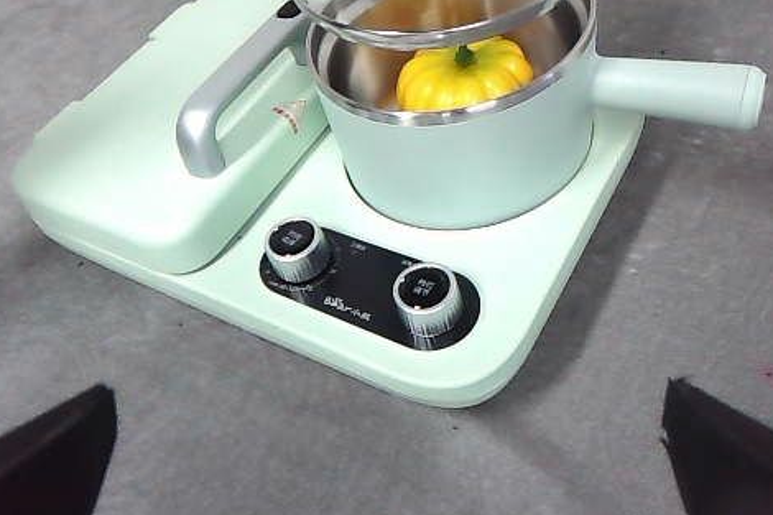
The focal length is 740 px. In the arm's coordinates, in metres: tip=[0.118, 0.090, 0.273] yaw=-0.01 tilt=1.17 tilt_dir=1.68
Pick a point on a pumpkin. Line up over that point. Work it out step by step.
Pumpkin: at (462, 76)
Spot straight below the gripper: below the image
Error right in the image ≈ 0.006 m
Error up in the image ≈ 0.300 m
Image right, in the arm's axes = (cos(yaw), sin(yaw)) = (cos(-0.01), sin(-0.01)) = (1.000, -0.010)
Image up, in the arm's axes = (-sin(yaw), cos(yaw)) = (0.010, 1.000)
Move = error right × image right + error up × image up = 0.006 × (1.000, -0.010) + 0.300 × (0.010, 1.000) = (0.009, 0.300) m
Goal = tip + move = (0.118, 0.090) + (0.009, 0.300) = (0.127, 0.390) m
Distance to move = √(0.009² + 0.300²) = 0.300 m
Lined up to begin with (within 0.02 m)? 0.300 ≥ 0.02, so no
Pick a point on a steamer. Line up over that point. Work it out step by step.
Steamer: at (458, 167)
Spot straight below the gripper: below the image
Error right in the image ≈ -0.002 m
Error up in the image ≈ 0.225 m
Image right, in the arm's axes = (cos(yaw), sin(yaw)) = (cos(-0.01), sin(-0.01)) = (1.000, -0.010)
Image up, in the arm's axes = (-sin(yaw), cos(yaw)) = (0.010, 1.000)
Move = error right × image right + error up × image up = -0.002 × (1.000, -0.010) + 0.225 × (0.010, 1.000) = (0.000, 0.225) m
Goal = tip + move = (0.118, 0.090) + (0.000, 0.225) = (0.118, 0.315) m
Distance to move = √(0.000² + 0.225²) = 0.225 m
Lined up to begin with (within 0.02 m)? 0.225 ≥ 0.02, so no
